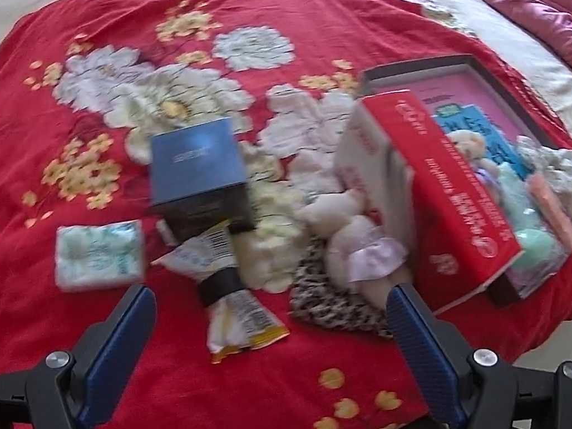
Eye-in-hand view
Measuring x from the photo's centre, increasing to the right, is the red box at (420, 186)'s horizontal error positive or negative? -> positive
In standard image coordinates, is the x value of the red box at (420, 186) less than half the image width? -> no
